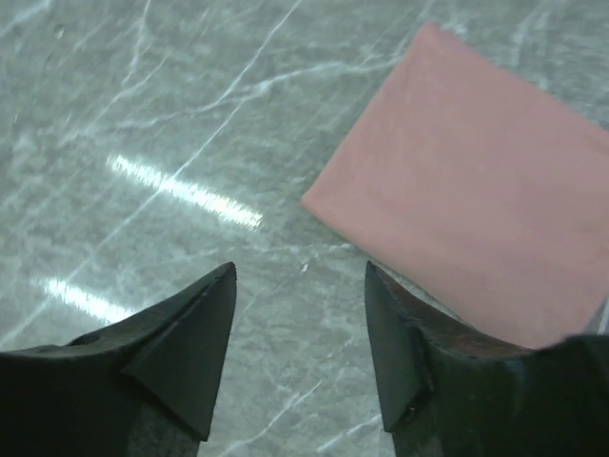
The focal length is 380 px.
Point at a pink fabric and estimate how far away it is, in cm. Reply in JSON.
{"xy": [468, 180], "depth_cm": 32.2}
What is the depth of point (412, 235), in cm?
31.7
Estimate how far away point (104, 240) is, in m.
0.36
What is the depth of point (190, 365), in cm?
9.5
